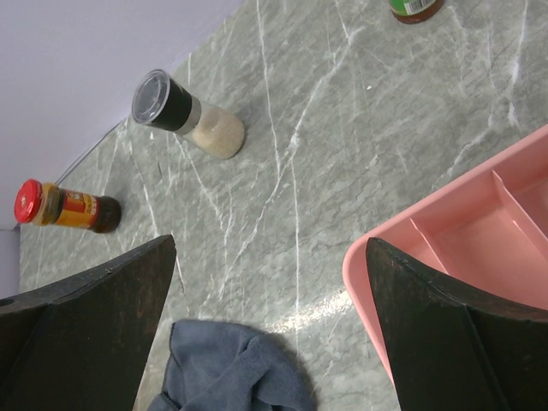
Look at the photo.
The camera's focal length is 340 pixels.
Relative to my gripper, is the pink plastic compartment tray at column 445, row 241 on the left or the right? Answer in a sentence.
Pretty sure it's right.

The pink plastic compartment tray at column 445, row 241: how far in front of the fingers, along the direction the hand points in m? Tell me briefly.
0.079 m forward.

